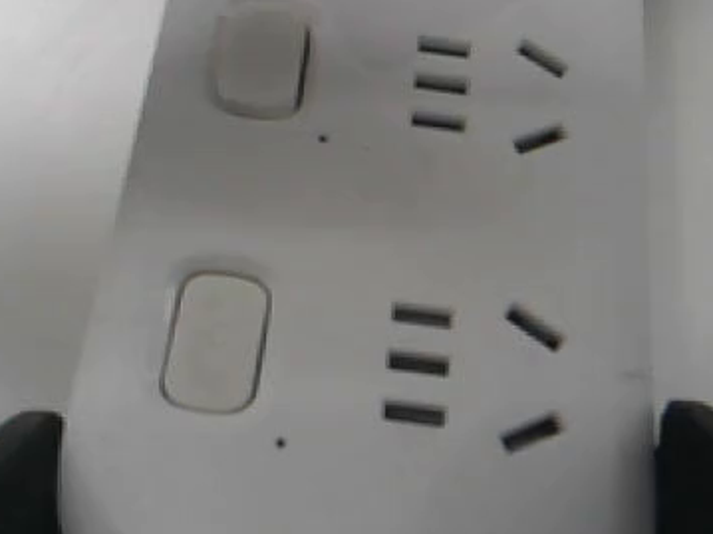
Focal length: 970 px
camera to the point at column 574, row 401 distance pls
A rough figure will do.
Answer: I'd say 0.12 meters.
I'd like the distance from the camera to the point at column 473, row 447. A rough figure will do.
Answer: Somewhere near 0.11 meters.
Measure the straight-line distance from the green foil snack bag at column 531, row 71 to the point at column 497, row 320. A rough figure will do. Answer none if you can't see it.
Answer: none
